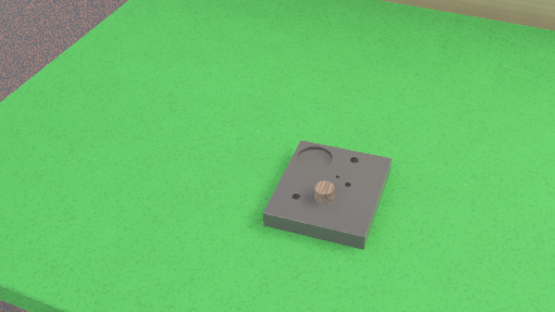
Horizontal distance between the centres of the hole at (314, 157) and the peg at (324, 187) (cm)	6.5
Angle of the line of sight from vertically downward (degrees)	49
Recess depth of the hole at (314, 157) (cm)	0.5
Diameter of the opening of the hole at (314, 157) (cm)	4.1
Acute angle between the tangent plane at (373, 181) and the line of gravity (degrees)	90
